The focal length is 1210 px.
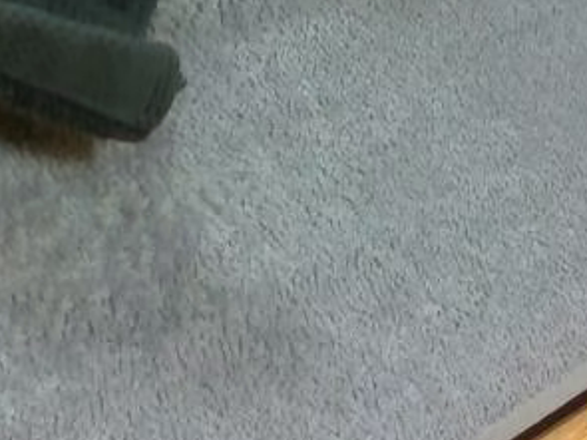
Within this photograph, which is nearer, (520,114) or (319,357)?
(319,357)

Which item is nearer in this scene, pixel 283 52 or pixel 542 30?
pixel 283 52

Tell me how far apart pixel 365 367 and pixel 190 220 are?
2.45 inches

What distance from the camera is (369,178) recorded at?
33.7 centimetres

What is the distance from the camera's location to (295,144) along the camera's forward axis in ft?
1.08

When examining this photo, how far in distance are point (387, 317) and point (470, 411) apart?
0.04 m

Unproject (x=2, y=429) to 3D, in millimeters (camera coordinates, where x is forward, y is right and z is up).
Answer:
(278, -66, -48)

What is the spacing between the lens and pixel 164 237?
305mm

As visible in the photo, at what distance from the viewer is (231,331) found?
309mm

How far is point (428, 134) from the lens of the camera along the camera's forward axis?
1.147 feet

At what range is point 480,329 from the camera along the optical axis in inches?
13.56

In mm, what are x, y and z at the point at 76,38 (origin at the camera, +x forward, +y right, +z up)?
(278, -50, 42)

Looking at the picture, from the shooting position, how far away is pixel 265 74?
0.33 meters

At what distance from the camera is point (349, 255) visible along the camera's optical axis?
1.080ft

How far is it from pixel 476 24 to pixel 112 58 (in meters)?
0.13

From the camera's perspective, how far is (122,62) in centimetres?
28.6

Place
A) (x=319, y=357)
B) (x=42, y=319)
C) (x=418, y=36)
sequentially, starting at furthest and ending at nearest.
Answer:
(x=418, y=36), (x=319, y=357), (x=42, y=319)

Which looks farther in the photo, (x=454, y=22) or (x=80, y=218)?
(x=454, y=22)

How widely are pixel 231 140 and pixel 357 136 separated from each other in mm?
39

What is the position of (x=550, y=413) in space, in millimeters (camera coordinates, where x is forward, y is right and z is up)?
(348, 73, -55)

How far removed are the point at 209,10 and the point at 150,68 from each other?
41mm

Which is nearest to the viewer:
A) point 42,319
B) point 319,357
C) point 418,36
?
point 42,319

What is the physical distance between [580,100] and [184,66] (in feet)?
0.44
